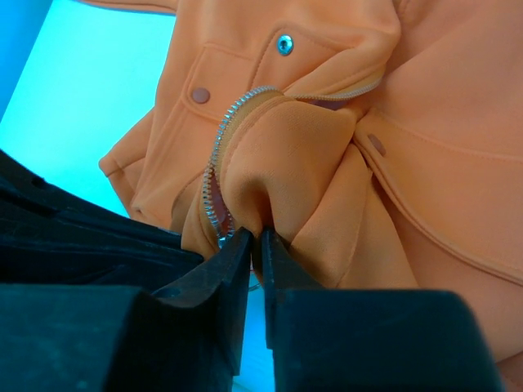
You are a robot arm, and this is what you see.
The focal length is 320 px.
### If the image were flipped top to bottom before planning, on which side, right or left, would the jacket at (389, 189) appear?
right

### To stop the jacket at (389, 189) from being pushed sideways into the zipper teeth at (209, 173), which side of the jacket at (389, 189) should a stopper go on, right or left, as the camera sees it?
left

